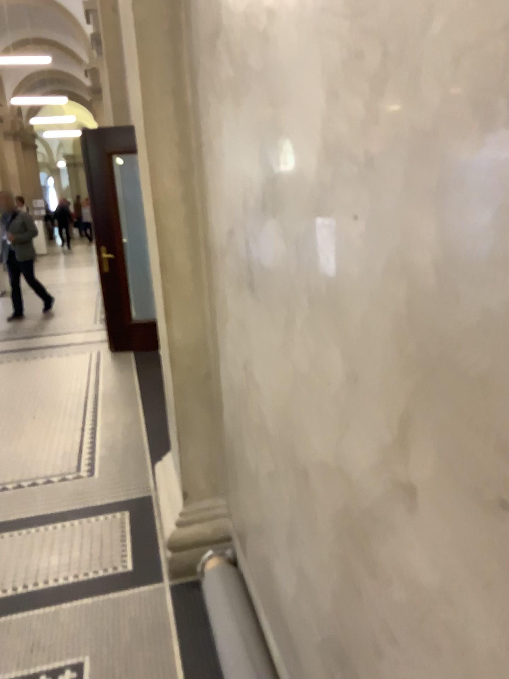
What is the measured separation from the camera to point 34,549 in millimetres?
2551

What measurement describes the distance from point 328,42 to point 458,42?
0.32m

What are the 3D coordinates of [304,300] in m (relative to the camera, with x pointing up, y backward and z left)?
(0.07, -1.02, -0.09)

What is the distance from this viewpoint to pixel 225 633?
5.99 ft

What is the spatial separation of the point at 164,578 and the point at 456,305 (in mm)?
2066

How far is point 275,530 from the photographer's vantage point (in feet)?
4.77

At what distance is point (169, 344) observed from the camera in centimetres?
215

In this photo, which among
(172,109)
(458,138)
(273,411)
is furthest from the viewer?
(172,109)

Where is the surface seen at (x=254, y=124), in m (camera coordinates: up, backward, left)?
(0.46, -1.21, 0.00)

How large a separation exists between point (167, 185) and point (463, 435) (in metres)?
1.67

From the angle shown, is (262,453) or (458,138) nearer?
(458,138)

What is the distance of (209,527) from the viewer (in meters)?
2.30

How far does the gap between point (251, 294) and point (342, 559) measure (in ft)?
2.19

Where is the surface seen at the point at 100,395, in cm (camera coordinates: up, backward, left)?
(-47, -453, 125)

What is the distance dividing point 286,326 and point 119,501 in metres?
2.11

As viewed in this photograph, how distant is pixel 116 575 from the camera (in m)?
2.33

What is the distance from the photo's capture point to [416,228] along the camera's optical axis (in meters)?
0.62

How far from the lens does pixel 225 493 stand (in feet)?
7.34

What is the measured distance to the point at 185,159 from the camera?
6.63 ft

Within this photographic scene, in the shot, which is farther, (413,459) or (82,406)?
(82,406)

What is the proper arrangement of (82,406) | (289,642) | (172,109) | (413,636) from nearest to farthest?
(413,636) < (289,642) < (172,109) < (82,406)

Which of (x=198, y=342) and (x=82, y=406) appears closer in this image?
(x=198, y=342)

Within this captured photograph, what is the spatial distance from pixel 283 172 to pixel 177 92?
3.67 feet
